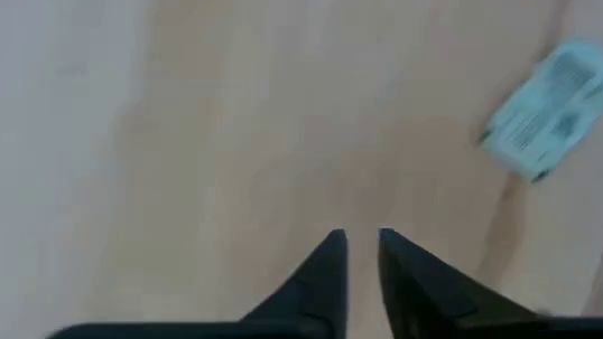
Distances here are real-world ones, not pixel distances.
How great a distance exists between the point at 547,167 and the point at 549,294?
58mm

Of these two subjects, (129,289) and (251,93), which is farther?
(129,289)

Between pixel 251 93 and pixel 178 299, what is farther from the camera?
pixel 178 299

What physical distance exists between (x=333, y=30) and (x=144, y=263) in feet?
0.533

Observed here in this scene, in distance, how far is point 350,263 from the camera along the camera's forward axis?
0.583 ft

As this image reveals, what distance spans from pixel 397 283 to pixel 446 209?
0.093 meters

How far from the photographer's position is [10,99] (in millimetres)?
223

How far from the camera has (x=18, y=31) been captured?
21.8 cm

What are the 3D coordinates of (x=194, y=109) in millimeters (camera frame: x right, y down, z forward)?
(-55, -31, 193)

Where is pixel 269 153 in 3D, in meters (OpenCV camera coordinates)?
(-0.016, -0.008, 0.184)

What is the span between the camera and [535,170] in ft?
0.497

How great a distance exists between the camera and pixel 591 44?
142 mm

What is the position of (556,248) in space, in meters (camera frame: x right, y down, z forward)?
(0.114, 0.035, 0.152)

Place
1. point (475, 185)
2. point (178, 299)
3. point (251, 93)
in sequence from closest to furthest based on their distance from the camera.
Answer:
point (475, 185)
point (251, 93)
point (178, 299)

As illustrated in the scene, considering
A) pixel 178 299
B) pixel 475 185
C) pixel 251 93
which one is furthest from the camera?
pixel 178 299

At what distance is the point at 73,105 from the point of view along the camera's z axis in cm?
21.2

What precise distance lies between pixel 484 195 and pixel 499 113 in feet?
0.121

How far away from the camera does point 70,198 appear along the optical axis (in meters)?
0.219

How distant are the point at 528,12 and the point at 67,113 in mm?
240

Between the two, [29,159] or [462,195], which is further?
[29,159]

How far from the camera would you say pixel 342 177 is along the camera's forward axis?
0.175m

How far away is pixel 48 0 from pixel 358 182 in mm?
198

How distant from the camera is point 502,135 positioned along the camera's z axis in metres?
0.154
